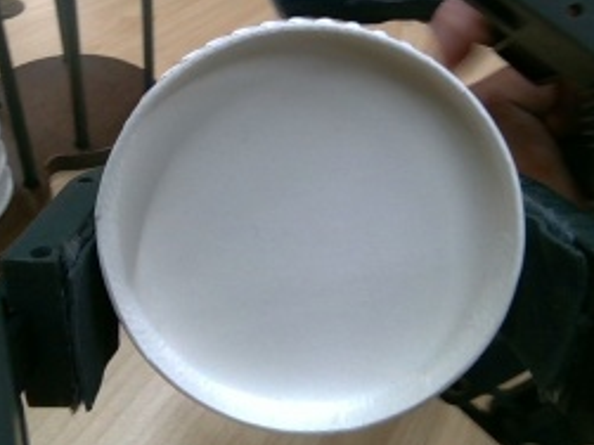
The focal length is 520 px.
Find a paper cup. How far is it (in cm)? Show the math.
Pixel: (311, 235)
Edge pixels: (98, 227), (521, 227)
Apparent span = 521 - 98 = 423 px
True span ~ 6.3 cm
Distance from the camera = focal length * true span / apparent span = 520 * 6.3 / 423 = 7.7 cm
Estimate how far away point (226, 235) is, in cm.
8.2
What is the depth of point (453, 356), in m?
0.078
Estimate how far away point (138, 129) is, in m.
0.077
